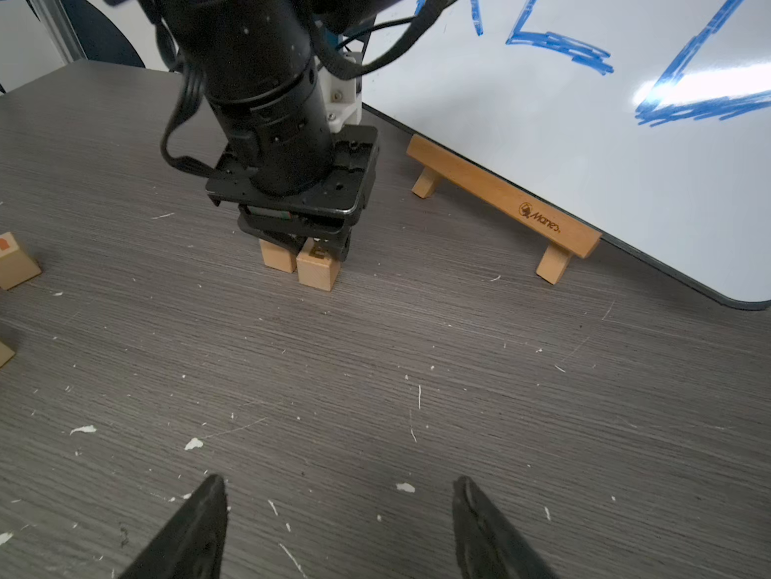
In order to align with the little wooden stand at 574,239, should the arm translate left or right? Tell me briefly. -> I'd say right.
what is distance of the little wooden stand at 574,239 to the camera
(in cm) Tell me briefly. -> Looks like 25.5 centimetres.
